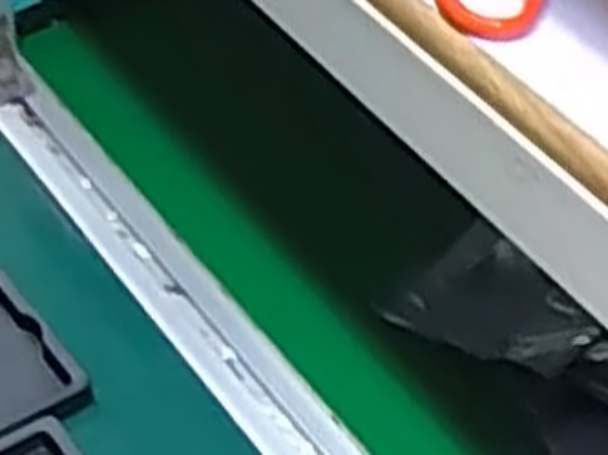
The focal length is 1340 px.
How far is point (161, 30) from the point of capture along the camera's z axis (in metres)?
0.78

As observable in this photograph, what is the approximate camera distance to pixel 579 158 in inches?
16.83

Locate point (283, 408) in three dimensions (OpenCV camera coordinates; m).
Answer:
(-0.009, 0.085, 0.626)

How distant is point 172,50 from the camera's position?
76.9 centimetres

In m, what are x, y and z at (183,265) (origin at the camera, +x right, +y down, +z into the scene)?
(-0.062, 0.020, 0.685)

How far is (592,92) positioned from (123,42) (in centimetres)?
38.0

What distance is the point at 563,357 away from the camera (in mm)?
641

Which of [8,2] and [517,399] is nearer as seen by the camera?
[517,399]

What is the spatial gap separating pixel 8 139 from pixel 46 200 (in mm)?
55

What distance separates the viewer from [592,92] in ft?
1.53

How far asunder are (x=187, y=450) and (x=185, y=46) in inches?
10.17

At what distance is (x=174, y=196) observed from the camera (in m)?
0.75

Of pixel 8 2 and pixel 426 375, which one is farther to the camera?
pixel 8 2

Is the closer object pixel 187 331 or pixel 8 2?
pixel 187 331

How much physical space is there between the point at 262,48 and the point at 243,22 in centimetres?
1.9

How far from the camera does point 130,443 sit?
23.72 inches

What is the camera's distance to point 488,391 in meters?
0.66

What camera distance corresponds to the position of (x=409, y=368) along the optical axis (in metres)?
0.69

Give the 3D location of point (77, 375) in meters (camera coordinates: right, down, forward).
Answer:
(-0.102, 0.067, 0.600)

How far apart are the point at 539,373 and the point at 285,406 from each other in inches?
4.77

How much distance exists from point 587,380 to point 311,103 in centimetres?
20.1
